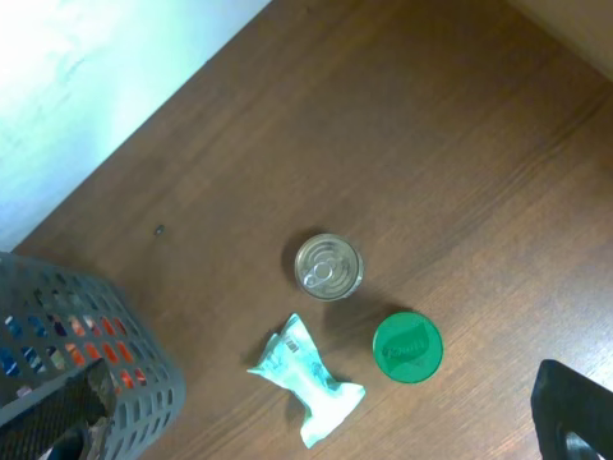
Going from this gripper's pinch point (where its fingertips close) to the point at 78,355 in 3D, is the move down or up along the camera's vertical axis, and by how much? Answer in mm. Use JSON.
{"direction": "down", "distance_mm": 77}

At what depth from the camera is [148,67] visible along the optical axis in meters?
0.54

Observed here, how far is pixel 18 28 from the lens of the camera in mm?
413

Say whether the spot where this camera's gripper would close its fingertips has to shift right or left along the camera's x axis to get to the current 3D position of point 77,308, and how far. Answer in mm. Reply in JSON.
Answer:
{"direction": "left", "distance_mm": 243}

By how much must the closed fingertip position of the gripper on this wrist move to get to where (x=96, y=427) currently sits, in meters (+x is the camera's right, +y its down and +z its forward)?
(-0.049, 0.007, -0.005)

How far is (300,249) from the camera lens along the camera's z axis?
48.1 cm

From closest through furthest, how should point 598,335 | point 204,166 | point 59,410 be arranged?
point 59,410 → point 598,335 → point 204,166

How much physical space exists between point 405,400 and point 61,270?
1.369 feet

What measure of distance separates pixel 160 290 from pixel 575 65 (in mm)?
582

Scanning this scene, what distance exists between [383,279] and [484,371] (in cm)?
14.6

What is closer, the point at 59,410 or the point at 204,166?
the point at 59,410

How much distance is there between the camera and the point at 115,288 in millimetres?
567

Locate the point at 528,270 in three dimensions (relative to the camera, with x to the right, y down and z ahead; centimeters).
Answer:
(24.3, 4.4, 44.2)

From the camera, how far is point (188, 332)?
53.4 centimetres

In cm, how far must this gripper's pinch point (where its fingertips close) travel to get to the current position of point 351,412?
41.1

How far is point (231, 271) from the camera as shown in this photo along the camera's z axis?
0.53 metres

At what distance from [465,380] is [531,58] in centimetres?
38.3

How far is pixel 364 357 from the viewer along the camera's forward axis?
47.3 cm

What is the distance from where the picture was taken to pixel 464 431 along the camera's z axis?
1.418 feet

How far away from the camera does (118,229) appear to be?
0.59 m

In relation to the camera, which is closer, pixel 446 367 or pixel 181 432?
pixel 446 367

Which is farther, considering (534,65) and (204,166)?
(204,166)

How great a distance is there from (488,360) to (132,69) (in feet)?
1.80

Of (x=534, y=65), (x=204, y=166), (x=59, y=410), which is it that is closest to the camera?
(x=59, y=410)

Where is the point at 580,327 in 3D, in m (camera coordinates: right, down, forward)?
(0.288, 0.103, 0.419)

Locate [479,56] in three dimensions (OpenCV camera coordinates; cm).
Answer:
(21.3, -21.3, 49.7)

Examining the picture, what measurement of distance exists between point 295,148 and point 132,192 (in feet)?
0.80
